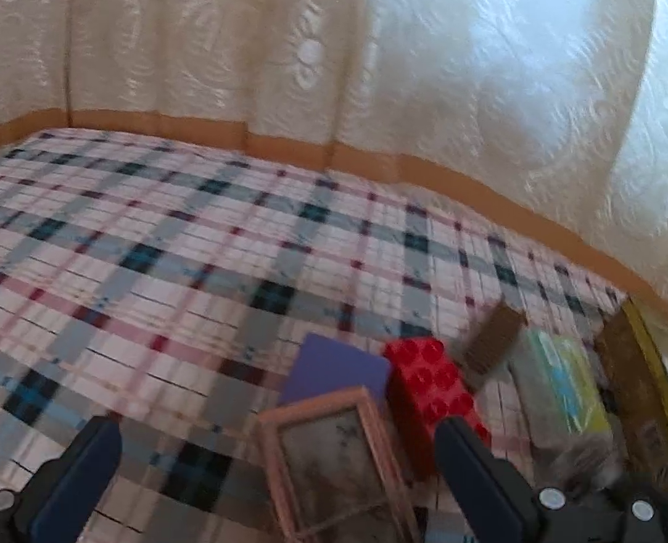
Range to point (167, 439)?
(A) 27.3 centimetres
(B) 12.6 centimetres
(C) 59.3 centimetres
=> (B) 12.6 centimetres
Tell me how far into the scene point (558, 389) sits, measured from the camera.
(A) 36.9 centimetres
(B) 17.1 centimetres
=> (B) 17.1 centimetres
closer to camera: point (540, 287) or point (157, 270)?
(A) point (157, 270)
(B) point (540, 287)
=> (A) point (157, 270)
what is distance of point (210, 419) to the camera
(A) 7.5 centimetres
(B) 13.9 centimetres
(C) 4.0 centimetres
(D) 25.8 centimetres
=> (B) 13.9 centimetres
